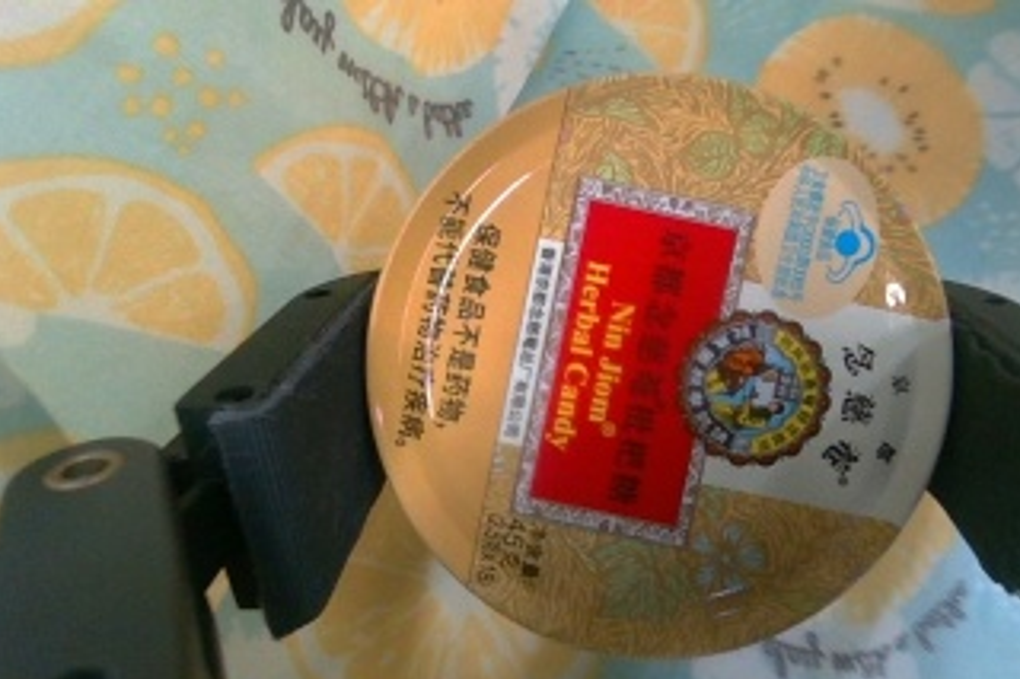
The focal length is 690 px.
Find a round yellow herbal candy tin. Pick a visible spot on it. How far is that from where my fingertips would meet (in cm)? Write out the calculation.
Where the fingertips would meet: pixel (629, 352), depth ≈ 10.8 cm
Round yellow herbal candy tin: pixel (661, 333), depth ≈ 7.5 cm
Ahead = object depth − fingertip depth = 7.5 − 10.8 = -3.3 cm
Right of the fingertips ≈ 0.2 cm
Down from the fingertips ≈ -0.1 cm
Straight-line distance = √(ahead² + right² + down²) = √((-3.3)² + 0.2² + (-0.1)²) = 3.3 cm
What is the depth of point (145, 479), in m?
0.061
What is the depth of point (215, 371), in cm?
6.9
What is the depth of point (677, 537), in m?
0.075
